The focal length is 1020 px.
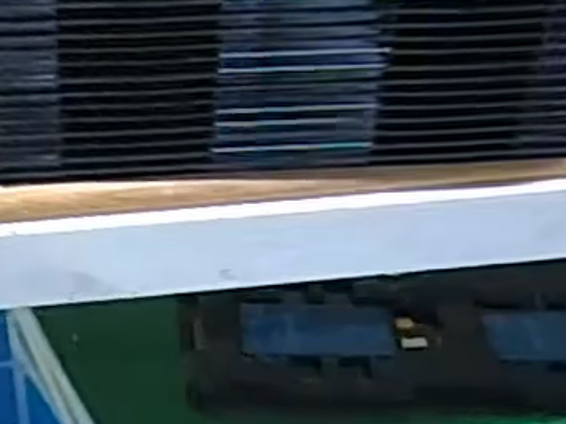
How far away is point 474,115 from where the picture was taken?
0.38 m

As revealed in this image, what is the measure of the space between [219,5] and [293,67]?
38 millimetres

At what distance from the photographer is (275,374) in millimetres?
597

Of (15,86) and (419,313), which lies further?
(419,313)

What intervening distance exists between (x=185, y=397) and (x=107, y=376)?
0.05 metres

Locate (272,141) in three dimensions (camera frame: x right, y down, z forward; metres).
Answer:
(-0.004, -0.026, 0.371)

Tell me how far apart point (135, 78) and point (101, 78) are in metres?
0.01

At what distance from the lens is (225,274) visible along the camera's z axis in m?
0.40

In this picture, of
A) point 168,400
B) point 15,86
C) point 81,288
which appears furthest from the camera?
point 168,400

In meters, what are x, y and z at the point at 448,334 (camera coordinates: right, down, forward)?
(0.098, 0.073, 0.641)

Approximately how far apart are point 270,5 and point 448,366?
35.1 cm

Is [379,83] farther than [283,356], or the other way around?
[283,356]

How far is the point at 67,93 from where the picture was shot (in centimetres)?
33.6

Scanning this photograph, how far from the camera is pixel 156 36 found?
33.2 cm

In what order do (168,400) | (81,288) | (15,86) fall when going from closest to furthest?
(15,86), (81,288), (168,400)

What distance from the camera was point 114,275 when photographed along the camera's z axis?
0.39 metres

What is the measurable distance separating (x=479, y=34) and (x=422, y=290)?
0.32 m

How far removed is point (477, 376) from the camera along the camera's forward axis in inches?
24.82

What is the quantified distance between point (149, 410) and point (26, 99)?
30.3 cm

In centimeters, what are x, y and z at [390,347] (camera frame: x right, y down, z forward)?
(6.2, 7.9, 62.8)

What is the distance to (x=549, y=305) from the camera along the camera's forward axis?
2.183 feet
